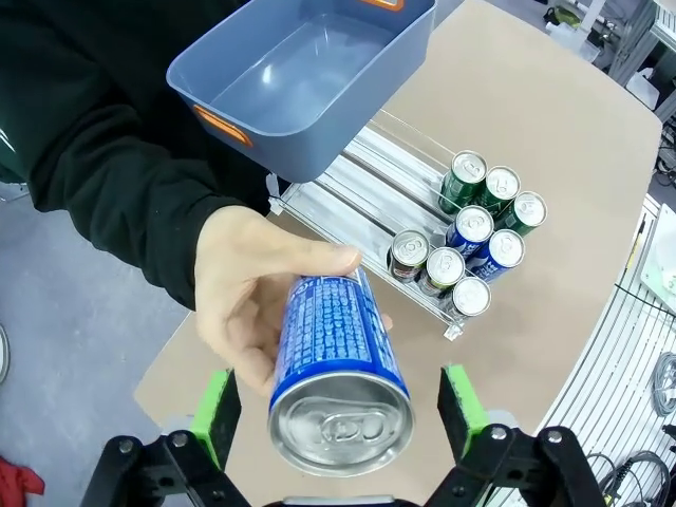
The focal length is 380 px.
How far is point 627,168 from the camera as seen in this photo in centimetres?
63.7

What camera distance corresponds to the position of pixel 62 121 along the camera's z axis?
12.53 inches

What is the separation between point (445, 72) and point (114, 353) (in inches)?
66.66

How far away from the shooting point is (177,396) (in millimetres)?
590

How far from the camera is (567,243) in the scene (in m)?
0.609

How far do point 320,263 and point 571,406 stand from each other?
2.442ft

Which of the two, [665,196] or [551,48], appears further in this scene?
[665,196]

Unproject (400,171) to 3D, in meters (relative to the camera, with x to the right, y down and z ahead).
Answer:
(0.108, -0.150, 0.658)

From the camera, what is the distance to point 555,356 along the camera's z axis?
56.4cm

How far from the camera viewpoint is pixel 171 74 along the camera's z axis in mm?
340

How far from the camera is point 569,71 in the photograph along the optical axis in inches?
27.73

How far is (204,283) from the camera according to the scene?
0.223 metres

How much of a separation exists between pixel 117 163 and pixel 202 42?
16.6cm

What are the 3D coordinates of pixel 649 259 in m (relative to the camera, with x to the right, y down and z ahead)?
(0.749, 0.008, 0.703)

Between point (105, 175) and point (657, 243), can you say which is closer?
point (105, 175)

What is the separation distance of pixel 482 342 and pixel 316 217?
1.146ft

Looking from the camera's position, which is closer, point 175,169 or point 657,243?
point 175,169
